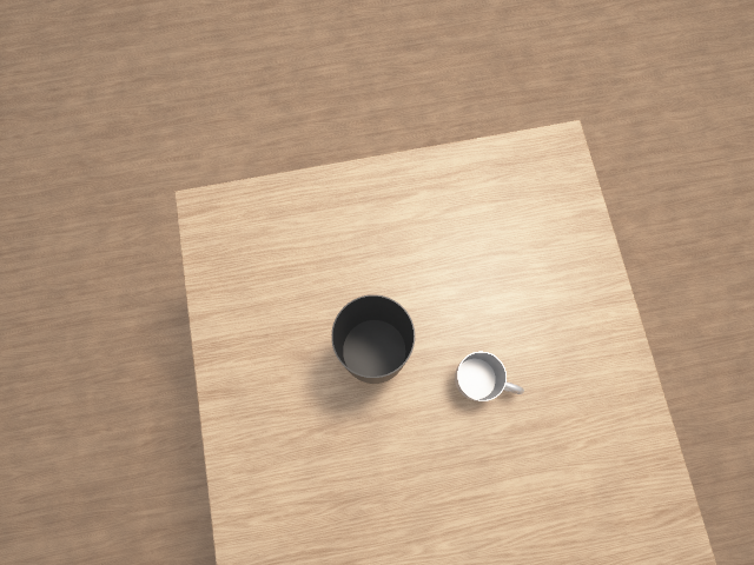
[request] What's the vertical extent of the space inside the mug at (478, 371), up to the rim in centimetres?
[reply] 6
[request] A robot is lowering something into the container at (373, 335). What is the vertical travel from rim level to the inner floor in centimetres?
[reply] 17
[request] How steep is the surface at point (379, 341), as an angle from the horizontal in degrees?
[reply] 0
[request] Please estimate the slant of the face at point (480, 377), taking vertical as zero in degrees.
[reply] 90
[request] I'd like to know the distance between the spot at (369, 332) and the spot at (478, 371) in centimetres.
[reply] 19
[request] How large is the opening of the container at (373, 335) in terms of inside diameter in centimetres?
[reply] 11
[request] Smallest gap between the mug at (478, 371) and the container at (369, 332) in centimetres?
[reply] 8
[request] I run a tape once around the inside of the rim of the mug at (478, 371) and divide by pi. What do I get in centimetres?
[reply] 7
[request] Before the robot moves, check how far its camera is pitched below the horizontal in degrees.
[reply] 76
